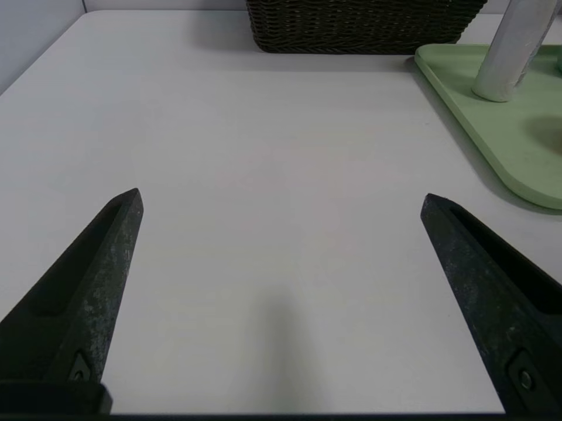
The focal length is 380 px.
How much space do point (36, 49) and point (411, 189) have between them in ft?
1.479

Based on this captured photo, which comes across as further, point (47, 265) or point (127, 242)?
point (47, 265)

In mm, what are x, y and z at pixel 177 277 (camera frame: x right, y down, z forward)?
(-58, 38, 207)

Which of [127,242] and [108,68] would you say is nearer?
[127,242]

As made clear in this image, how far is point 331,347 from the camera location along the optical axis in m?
0.183

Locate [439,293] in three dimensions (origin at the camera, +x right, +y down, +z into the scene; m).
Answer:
(0.084, 0.044, 0.208)

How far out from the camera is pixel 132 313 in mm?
190

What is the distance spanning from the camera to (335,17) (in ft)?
1.348

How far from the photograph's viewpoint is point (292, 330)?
18.8 cm

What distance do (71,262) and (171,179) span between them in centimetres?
19.0

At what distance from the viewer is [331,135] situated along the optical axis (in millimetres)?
317

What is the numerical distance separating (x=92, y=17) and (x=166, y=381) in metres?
0.555

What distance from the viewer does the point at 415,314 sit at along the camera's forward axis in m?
0.198

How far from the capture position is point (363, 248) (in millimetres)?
229

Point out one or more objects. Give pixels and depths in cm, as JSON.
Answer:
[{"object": "tray", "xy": [499, 134], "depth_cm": 32.3}]

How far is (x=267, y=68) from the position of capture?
41.1 centimetres

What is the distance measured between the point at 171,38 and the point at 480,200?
15.97 inches

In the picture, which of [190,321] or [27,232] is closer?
[190,321]
